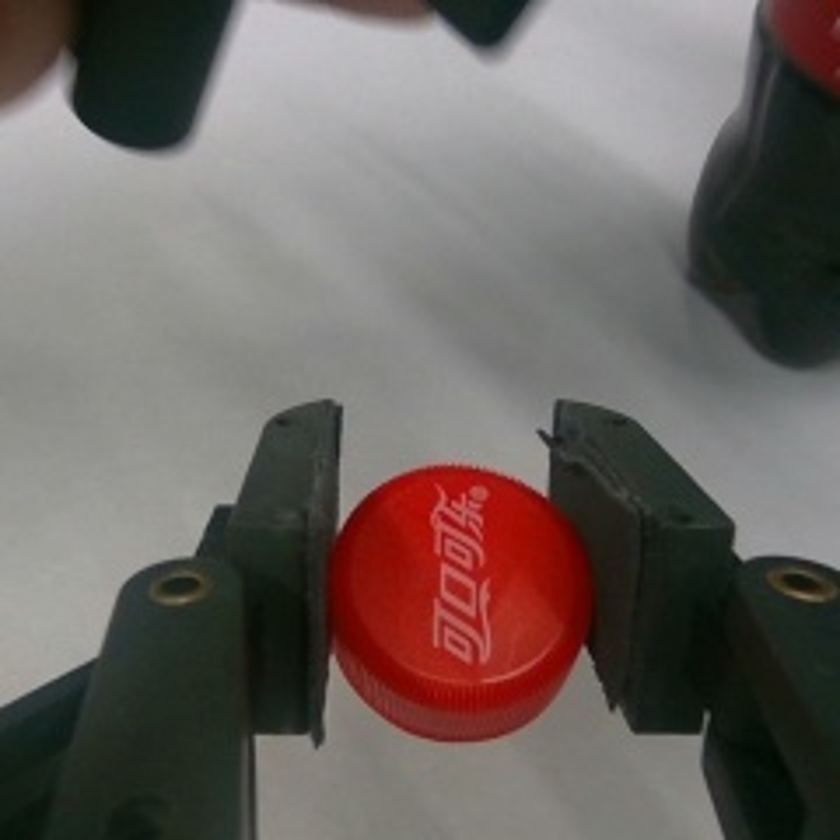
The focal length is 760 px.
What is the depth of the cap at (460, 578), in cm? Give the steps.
Actual size ~ 3.0 cm
Endpoints: (460, 467), (460, 740)
Size in the image = 740 - 467 = 273 px
Distance = focal length * actual size / size in the image = 760 * 3.0 / 273 = 8.4 cm
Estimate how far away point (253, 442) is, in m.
0.171
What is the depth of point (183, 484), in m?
0.168
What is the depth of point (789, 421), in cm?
15.8
